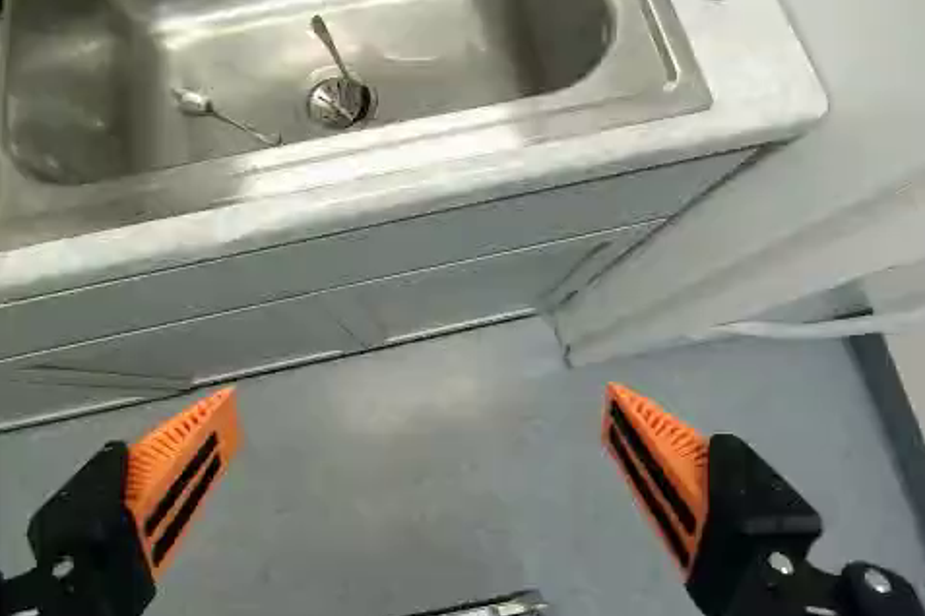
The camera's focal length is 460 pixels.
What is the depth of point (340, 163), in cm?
36.9
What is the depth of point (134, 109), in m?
0.565
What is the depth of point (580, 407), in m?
1.173
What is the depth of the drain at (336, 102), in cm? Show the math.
Actual size ~ 9.3 cm
Edges: (307, 102), (375, 102)
Size in pixels = 375 - 307 = 68 px
Depth = focal length * actual size / size in pixels = 460 * 9.3 / 68 = 62.9 cm
